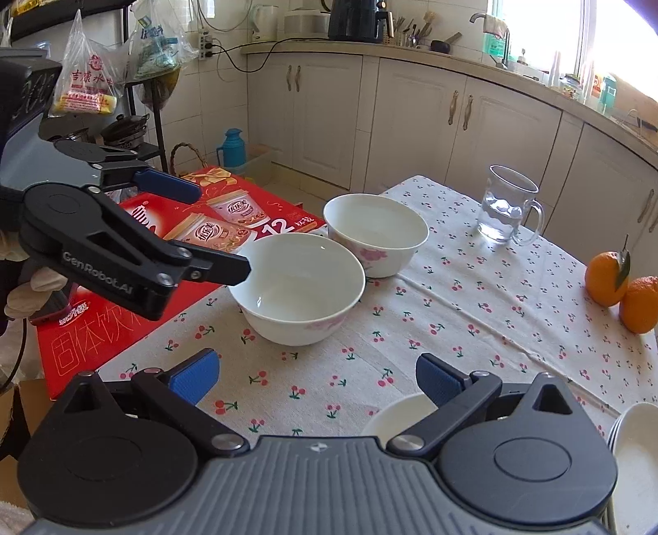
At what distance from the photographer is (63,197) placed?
0.299 ft

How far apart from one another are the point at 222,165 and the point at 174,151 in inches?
10.88

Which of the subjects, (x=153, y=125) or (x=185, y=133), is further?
(x=185, y=133)

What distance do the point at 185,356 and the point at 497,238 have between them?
422 mm

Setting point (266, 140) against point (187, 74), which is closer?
point (187, 74)

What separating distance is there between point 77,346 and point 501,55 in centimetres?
170.1

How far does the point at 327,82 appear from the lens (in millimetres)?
1194

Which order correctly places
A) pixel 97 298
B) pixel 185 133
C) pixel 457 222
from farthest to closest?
1. pixel 185 133
2. pixel 457 222
3. pixel 97 298

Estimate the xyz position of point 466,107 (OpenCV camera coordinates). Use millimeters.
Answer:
(541, -640, 888)

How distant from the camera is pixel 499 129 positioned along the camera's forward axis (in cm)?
85.2

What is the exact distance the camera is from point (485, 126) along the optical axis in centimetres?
88.2

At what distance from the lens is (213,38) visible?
1123 millimetres

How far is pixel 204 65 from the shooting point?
1215mm

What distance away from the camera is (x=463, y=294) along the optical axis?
31.0cm

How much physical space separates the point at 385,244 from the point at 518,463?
31.9cm

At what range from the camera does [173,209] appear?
455 mm

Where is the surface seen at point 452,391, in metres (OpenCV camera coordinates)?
(0.048, 0.039, 0.097)

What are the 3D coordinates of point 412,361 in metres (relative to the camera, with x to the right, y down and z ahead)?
(0.080, 0.067, 0.246)

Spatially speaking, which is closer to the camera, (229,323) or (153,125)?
(229,323)

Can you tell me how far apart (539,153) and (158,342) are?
118.1cm

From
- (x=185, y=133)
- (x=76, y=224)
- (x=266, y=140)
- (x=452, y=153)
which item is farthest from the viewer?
(x=266, y=140)

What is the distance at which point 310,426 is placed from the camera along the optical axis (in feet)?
0.654
